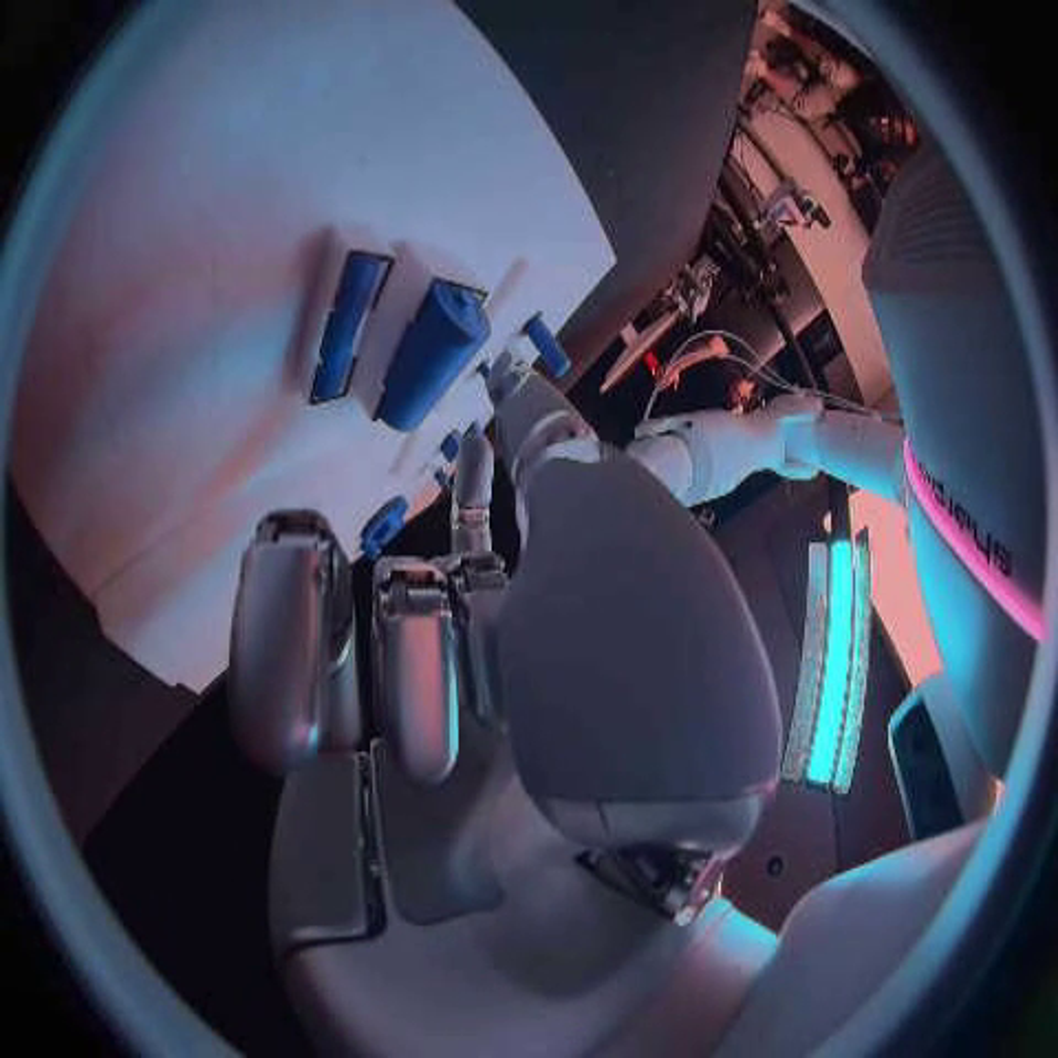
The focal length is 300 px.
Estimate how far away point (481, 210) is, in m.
0.100
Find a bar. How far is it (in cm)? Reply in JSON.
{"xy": [349, 327], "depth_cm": 8.7}
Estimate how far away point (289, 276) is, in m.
0.063
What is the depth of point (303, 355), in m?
0.089
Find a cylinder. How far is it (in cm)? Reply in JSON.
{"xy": [430, 353], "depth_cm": 11.1}
